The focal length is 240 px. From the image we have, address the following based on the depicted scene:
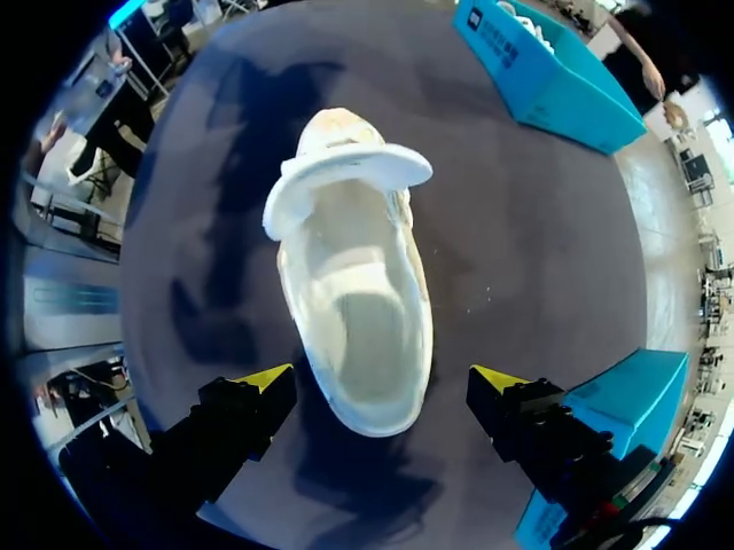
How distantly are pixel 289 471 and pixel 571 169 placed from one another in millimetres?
599

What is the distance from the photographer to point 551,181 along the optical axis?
0.872 ft

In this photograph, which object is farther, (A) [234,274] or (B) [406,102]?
(B) [406,102]

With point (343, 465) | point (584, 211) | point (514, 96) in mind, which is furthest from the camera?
point (584, 211)

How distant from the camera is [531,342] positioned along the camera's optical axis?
0.244 meters

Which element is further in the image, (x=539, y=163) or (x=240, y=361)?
(x=539, y=163)

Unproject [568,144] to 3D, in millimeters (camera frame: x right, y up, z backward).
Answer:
(327, 241, -279)

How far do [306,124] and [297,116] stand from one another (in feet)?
0.077

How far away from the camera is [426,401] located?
9.06 inches

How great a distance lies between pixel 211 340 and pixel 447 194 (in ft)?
1.033

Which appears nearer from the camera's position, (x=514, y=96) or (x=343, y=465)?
(x=343, y=465)

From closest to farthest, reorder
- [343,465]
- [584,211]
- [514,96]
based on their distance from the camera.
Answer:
[343,465]
[514,96]
[584,211]

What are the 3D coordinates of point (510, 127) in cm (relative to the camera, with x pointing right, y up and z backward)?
(19.0, 22.9, -26.8)

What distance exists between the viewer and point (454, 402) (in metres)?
0.232

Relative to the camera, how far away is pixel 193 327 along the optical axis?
0.216 meters

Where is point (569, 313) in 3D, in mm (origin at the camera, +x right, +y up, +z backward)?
(250, -43, -252)

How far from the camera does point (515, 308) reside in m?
0.245

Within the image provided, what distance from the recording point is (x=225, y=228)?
0.228 meters

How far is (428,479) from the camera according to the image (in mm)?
221

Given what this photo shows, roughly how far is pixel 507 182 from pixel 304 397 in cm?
34.5

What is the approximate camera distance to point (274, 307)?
226 mm

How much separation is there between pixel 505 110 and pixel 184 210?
48.6cm

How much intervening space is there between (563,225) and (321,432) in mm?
403
